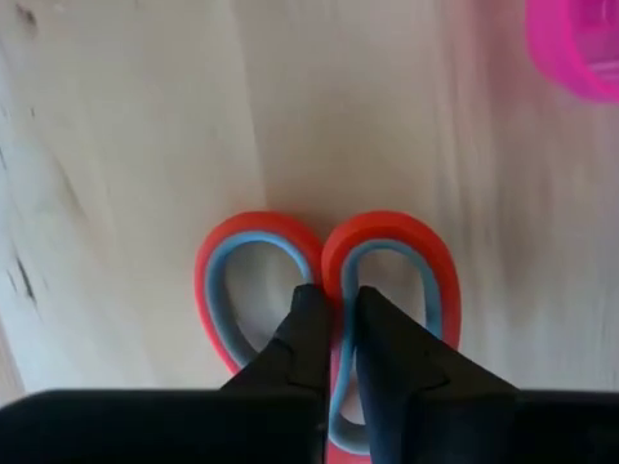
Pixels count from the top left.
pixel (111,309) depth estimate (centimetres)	12.3
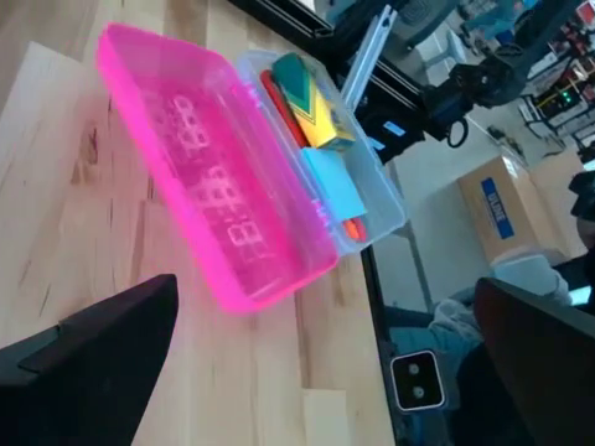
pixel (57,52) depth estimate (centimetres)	28.8
